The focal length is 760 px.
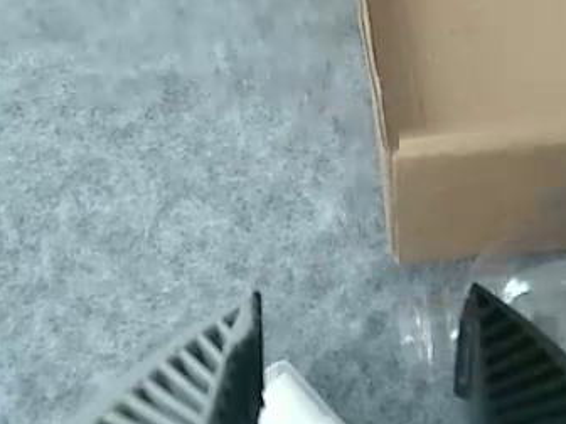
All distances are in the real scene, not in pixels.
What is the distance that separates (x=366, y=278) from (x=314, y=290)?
13 millimetres

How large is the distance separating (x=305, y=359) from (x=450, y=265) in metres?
0.040

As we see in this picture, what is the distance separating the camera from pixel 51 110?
0.694 feet

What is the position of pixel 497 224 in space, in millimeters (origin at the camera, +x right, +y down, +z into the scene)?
(47, 3, 163)

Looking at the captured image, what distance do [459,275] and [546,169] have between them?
0.042 meters

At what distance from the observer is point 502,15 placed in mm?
205

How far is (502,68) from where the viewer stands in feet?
0.654

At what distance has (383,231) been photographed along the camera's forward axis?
0.595ft

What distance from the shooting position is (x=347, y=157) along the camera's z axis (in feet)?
0.623

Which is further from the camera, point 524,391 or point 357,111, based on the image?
point 357,111

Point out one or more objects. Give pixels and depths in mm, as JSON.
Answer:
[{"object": "grey table", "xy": [59, 88], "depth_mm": 213}]

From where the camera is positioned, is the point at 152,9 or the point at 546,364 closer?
the point at 546,364

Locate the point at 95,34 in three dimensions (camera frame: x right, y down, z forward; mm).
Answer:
(-52, -50, 217)

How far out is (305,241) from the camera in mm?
184

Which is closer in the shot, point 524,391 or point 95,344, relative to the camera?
point 524,391

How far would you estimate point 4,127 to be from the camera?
0.213 metres

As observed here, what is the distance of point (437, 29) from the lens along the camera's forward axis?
0.680ft
